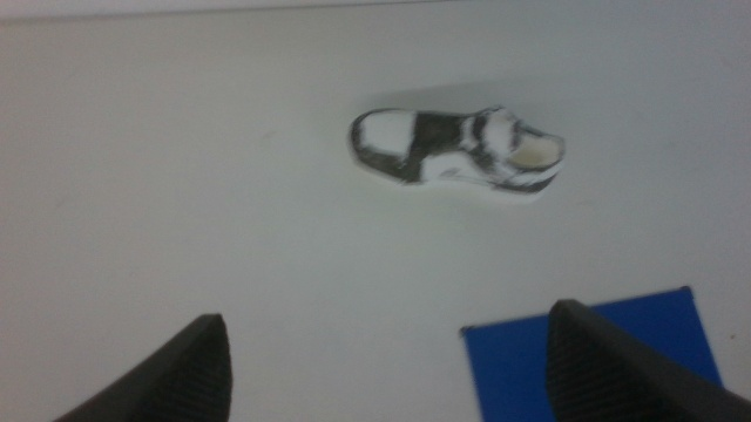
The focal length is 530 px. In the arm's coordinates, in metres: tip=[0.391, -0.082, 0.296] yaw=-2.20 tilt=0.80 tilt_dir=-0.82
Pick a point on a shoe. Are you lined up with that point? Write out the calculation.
Shoe: at (458, 149)
Where the gripper would land if it went straight down: (317, 409)
Error right in the picture: about 0.096 m
Error up in the picture: about 0.171 m
Picture right, in the arm's axes = (cos(yaw), sin(yaw)) = (cos(-2.20), sin(-2.20)) = (-0.589, -0.808)
Picture up, in the arm's axes = (-sin(yaw), cos(yaw)) = (0.808, -0.589)
Move = error right * picture right + error up * picture up = 0.096 * (-0.589, -0.808) + 0.171 * (0.808, -0.589) = (0.082, -0.178) m
New position = tip + move = (0.391, -0.082) + (0.082, -0.178) = (0.473, -0.260) m
Distance to move = sqrt(0.082^2 + (-0.178)^2) = 0.196 m
Lined up (within 0.02 m)? 0.196 >= 0.02, so no
